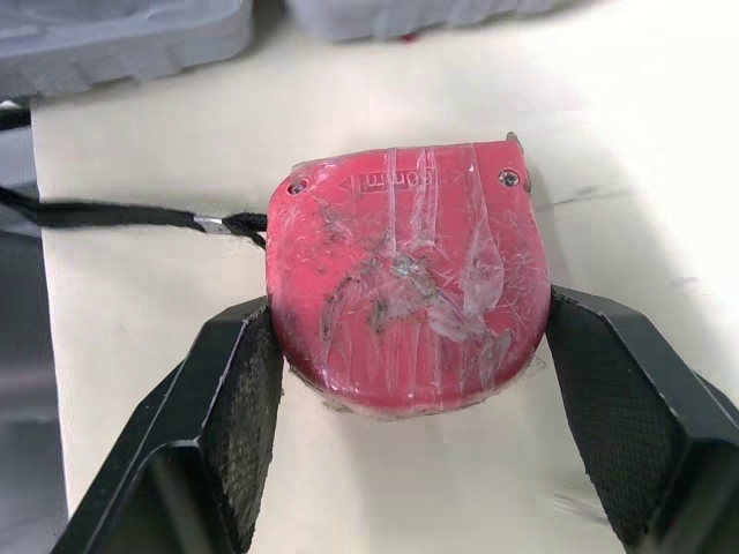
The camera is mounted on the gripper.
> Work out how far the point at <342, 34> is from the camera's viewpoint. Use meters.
I'd estimate 0.142 m.
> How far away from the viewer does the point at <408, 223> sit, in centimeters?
Maybe 9.3 cm.
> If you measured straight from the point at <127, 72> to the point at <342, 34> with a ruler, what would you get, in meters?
Around 0.065 m.
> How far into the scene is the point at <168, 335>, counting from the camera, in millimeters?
Close to 120 mm.
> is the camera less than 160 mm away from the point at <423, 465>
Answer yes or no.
Yes.
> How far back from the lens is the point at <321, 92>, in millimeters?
Depth: 145 mm.
